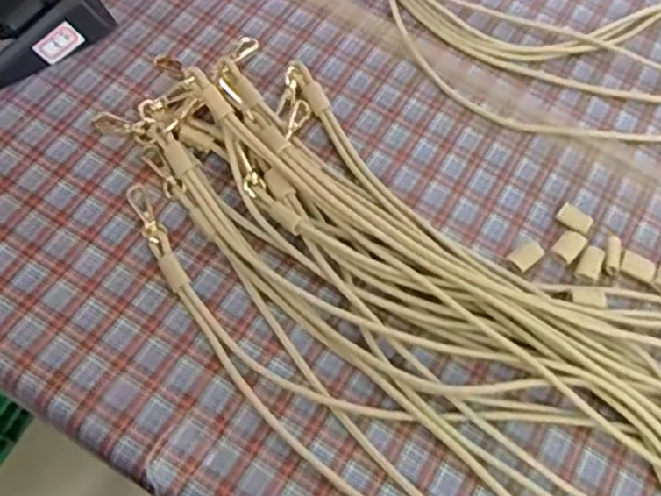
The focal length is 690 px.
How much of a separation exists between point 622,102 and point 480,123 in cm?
10.2

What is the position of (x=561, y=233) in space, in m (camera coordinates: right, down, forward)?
(0.139, -0.009, 0.412)

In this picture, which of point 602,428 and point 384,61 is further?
point 384,61

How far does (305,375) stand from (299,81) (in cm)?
18.7

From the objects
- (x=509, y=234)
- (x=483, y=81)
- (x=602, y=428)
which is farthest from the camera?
(x=483, y=81)

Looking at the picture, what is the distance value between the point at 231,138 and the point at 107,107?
0.294ft

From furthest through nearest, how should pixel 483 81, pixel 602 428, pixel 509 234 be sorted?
1. pixel 483 81
2. pixel 509 234
3. pixel 602 428

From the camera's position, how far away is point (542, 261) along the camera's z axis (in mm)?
404

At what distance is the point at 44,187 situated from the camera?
0.41 metres

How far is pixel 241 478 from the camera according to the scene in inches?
13.75

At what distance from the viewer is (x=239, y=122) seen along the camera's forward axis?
0.41m

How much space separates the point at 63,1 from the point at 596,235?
338 millimetres

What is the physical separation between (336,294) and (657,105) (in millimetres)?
261

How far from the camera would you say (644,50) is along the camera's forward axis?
478 millimetres

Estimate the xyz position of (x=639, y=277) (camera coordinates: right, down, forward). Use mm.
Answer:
(181, 17, 401)

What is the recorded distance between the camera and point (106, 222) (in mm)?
406

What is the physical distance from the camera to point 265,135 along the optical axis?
16.09 inches

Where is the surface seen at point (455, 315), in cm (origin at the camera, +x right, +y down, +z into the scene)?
(6.9, 3.7, 38.5)

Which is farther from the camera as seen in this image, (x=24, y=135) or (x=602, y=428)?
(x=24, y=135)

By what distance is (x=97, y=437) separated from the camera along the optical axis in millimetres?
358

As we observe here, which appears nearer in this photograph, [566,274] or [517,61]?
[566,274]

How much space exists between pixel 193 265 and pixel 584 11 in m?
0.33

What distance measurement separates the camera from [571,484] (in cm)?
35.7
